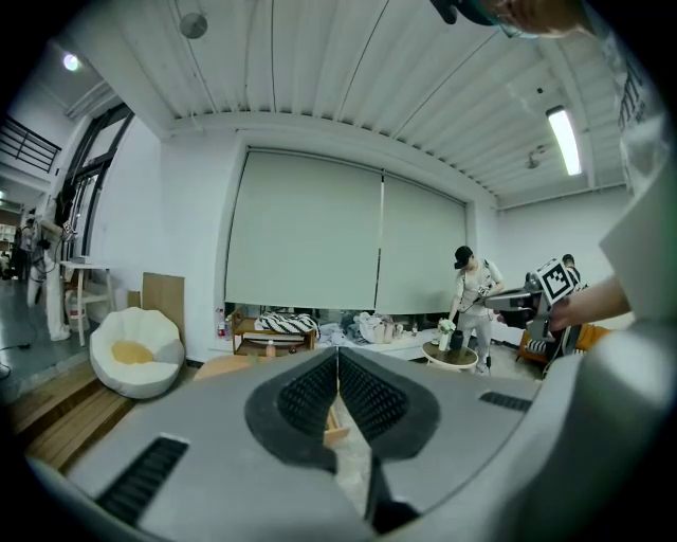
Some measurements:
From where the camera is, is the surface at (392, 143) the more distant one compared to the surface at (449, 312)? no
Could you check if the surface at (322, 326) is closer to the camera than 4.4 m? yes
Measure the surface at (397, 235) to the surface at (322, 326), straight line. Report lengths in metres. 1.50 m
